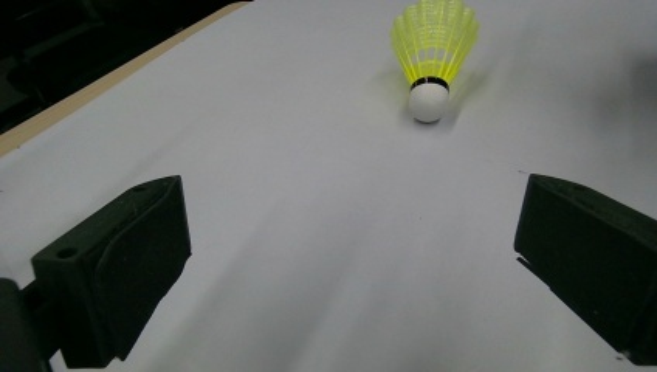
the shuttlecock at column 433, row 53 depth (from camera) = 0.23 m
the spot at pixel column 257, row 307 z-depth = 0.16 m
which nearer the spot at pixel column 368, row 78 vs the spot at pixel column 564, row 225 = the spot at pixel column 564, row 225
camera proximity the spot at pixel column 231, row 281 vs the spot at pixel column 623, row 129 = the spot at pixel column 231, row 281
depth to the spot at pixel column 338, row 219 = 0.19 m
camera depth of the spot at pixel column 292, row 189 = 0.21 m
